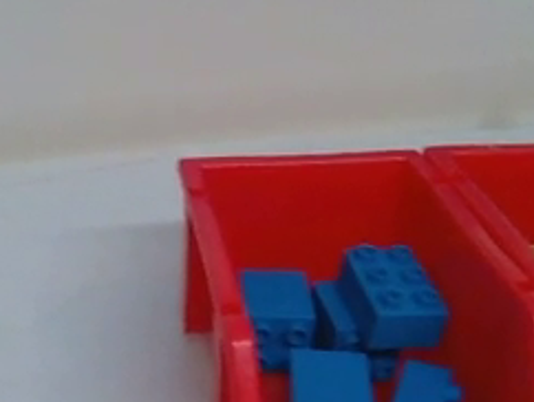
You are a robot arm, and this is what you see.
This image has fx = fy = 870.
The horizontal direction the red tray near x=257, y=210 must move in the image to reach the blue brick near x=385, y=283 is right.
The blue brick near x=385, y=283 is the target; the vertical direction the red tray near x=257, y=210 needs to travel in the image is down.
